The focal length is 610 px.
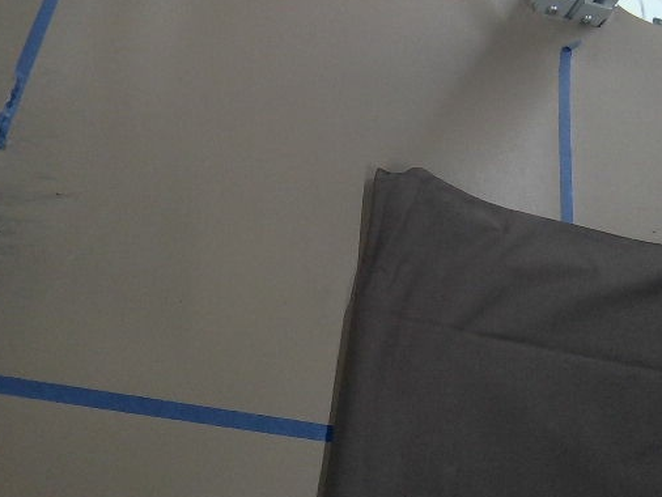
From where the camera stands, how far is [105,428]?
342 mm

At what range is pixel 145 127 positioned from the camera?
418mm

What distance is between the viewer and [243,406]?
36.0 cm

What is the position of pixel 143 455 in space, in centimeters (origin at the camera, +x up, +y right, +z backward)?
(-11.7, -10.6, -34.0)

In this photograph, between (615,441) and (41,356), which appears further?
(615,441)

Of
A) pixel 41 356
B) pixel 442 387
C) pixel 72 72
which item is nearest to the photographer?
pixel 41 356

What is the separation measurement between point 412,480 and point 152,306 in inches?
7.46

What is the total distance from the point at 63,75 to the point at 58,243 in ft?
0.407

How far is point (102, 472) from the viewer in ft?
1.093

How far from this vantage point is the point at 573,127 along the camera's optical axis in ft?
1.606

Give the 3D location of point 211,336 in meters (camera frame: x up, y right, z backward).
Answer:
(-0.054, -0.073, -0.372)

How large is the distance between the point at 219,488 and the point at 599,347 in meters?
0.270

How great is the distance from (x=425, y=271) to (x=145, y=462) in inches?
8.36

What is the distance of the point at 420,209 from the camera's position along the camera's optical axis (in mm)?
433

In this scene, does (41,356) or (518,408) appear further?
(518,408)

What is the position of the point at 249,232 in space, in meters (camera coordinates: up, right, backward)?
(0.011, -0.054, -0.403)

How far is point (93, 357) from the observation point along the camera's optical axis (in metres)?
0.355

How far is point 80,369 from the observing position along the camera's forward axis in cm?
35.2

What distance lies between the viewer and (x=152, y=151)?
1.353 feet

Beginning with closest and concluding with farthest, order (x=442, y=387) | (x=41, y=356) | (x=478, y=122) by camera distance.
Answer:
(x=41, y=356) < (x=442, y=387) < (x=478, y=122)

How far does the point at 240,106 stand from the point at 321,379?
202 millimetres

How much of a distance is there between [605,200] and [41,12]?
0.436m

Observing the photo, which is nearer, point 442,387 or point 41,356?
point 41,356
